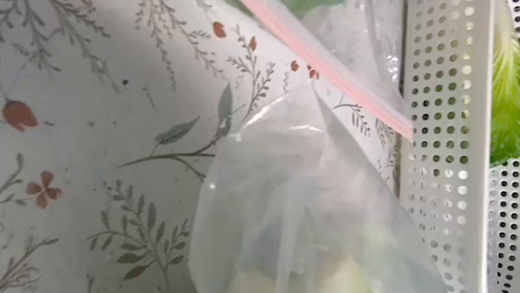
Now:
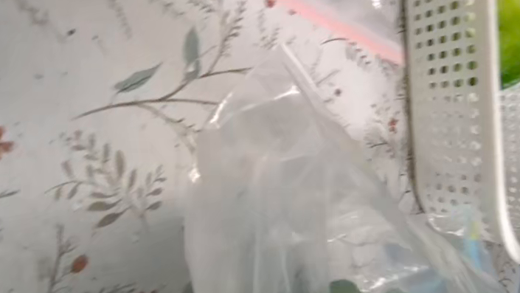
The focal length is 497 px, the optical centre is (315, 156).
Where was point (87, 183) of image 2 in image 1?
[120, 234]
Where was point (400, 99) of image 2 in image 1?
[391, 166]
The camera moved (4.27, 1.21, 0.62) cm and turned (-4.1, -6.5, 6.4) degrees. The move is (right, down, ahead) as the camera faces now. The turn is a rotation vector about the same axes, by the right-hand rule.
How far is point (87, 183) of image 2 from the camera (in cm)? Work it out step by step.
Same point in image 1: (120, 234)
Lens distortion: small
Without the rotation = (120, 234) rotated by (4.1, 6.5, -6.4) degrees = (191, 213)
Disparity in x = 191 - 87 = 104 px
Pixels from centre = 191 - 315 = -124 px
Depth = (focal length * move right - pixels from centre * move ahead) / disparity = (497 * 4.27 - (-124) * 0.62) / 104 = (2122.19 - (-76.88)) / 104 = 2199.07 / 104 = 21.1 cm
